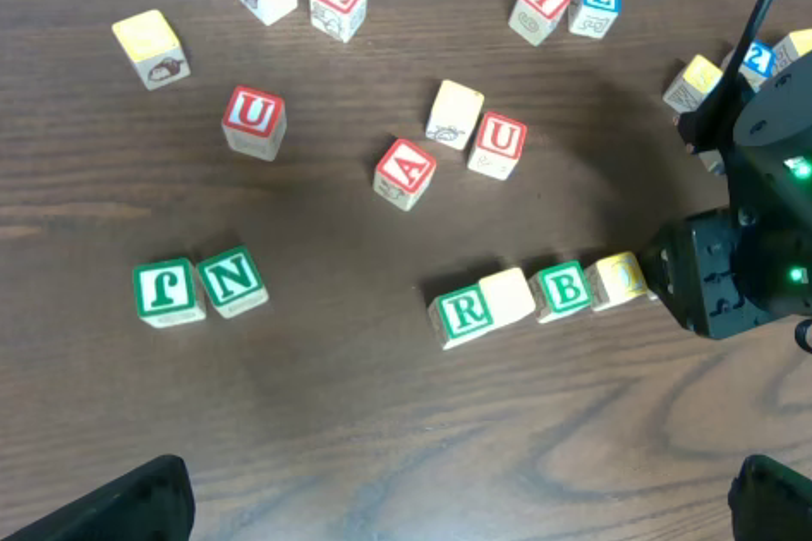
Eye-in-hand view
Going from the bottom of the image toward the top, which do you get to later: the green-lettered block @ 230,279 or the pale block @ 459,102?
the pale block

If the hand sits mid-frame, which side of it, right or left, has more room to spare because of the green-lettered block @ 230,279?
right

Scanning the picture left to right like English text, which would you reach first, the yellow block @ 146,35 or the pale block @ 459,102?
the yellow block

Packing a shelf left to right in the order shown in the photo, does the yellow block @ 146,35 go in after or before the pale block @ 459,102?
before

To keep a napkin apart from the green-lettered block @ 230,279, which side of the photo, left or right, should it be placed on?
right

